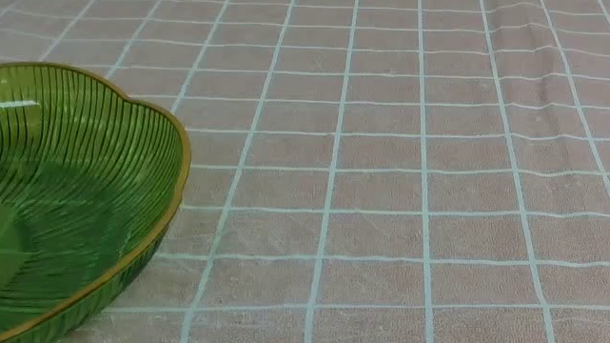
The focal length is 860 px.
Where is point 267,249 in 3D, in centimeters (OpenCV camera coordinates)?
(-1.7, 3.5, 39.0)

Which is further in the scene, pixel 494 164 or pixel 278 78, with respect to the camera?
pixel 278 78

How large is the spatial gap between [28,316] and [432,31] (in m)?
0.351

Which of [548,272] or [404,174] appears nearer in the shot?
[548,272]

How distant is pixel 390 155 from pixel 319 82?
100mm

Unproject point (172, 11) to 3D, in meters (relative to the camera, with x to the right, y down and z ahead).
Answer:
(-0.092, -0.112, 0.642)

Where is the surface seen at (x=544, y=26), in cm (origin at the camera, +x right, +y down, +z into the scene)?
(16.9, -10.4, 60.4)

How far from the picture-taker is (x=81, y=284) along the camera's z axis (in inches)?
14.61

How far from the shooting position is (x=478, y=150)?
45.9 centimetres

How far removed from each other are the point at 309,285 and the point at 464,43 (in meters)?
0.279

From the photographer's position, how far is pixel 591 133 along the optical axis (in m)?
0.472

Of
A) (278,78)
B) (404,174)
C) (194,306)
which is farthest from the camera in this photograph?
(278,78)

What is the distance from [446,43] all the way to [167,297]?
30.3 cm

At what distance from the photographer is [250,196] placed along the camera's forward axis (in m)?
0.428

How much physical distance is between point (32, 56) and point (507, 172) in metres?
0.315

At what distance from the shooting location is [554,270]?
36.6cm

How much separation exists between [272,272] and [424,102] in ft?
0.597

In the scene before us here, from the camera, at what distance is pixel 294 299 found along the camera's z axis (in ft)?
1.168

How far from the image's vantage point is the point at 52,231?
16.03 inches

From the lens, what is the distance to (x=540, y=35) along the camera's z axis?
587 mm

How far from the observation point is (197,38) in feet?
1.968

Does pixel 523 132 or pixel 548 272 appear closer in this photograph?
pixel 548 272

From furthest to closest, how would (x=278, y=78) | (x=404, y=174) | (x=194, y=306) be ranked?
(x=278, y=78) → (x=404, y=174) → (x=194, y=306)
